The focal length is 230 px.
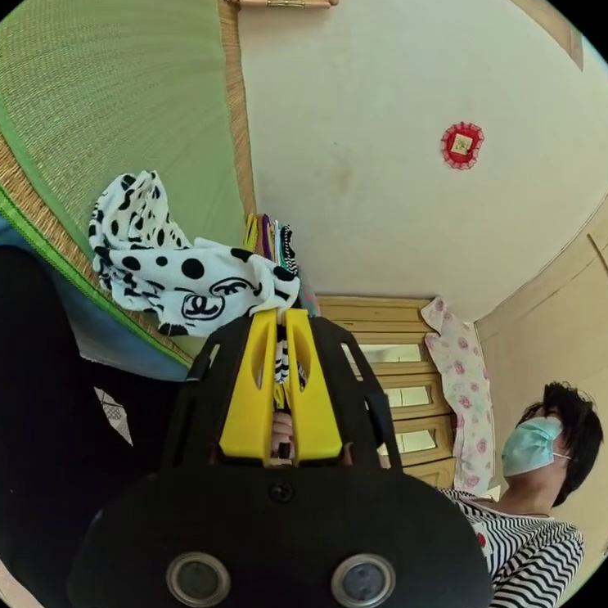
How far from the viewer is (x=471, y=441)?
4.321 ft

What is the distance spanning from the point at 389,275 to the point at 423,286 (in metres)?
0.38

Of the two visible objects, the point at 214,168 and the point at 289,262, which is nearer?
the point at 214,168

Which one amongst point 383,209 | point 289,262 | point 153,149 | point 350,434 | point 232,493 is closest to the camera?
point 232,493

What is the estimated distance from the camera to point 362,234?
4.652ft

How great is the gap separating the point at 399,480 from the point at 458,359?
2.13 metres

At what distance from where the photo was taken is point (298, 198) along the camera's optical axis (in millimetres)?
1191

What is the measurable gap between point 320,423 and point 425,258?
1.79 metres

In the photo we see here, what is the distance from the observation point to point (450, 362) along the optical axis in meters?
1.67

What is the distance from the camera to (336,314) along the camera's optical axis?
6.212 feet

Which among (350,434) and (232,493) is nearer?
(232,493)

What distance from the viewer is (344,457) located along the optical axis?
0.195 ft

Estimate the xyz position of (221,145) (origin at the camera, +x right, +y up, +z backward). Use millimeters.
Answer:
(-233, 477, -571)

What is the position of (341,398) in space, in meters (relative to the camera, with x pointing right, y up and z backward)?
(0.014, -0.033, -0.076)

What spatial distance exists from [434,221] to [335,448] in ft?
5.15

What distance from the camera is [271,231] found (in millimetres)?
1045

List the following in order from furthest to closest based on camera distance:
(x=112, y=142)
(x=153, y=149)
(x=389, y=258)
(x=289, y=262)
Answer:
(x=389, y=258) → (x=289, y=262) → (x=153, y=149) → (x=112, y=142)

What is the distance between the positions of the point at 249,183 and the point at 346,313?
1252mm

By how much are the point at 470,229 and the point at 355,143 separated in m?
0.99

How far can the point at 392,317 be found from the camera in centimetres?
189.5

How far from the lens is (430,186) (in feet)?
3.54

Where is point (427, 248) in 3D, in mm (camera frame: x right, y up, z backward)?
(869, 394, -1489)

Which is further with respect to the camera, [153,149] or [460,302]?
[460,302]
